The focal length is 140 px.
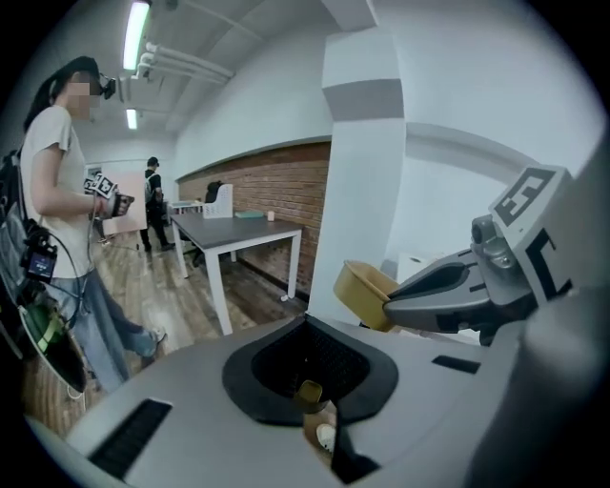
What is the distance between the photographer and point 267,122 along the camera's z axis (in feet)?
3.48

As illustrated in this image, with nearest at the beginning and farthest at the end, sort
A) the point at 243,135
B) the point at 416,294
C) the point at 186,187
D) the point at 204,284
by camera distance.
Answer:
1. the point at 416,294
2. the point at 243,135
3. the point at 204,284
4. the point at 186,187

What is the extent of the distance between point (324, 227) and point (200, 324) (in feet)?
4.00

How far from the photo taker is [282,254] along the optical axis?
1.46 metres

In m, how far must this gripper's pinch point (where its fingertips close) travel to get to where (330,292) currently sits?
0.93

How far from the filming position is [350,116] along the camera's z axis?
2.094 feet

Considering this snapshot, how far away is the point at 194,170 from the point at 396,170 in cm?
319.7

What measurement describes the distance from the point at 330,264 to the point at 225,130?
2070mm

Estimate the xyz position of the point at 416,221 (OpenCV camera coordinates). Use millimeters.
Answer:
(687, -142, 729)

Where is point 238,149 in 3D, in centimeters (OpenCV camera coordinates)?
(-69.8, -106.3, 135.2)

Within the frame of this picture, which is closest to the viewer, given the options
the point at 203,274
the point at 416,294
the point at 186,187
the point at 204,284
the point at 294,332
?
the point at 294,332

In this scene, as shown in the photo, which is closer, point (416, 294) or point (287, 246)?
point (416, 294)

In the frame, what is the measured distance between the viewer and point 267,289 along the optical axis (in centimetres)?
152.1

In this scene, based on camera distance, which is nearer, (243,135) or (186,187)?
(243,135)

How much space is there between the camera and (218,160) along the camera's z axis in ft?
5.41

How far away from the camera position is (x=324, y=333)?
0.273 ft

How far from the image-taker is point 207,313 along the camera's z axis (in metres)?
1.07

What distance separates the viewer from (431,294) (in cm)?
10.0

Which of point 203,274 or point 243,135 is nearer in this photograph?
point 243,135

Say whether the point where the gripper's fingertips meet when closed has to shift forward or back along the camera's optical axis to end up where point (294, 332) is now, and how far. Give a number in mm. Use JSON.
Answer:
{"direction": "back", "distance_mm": 19}

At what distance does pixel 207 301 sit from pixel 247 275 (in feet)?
1.94

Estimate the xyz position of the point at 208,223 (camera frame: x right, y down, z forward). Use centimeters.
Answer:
(-70.7, -16.5, 97.6)

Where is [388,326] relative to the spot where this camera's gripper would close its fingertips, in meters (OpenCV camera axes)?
(0.089, 0.038, 0.027)

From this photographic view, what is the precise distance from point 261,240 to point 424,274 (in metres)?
0.84

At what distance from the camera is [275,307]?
1279 millimetres

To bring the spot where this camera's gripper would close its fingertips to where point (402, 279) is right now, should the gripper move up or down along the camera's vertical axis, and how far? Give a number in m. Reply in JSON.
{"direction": "down", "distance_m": 0.069}

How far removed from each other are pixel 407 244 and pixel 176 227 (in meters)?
2.08
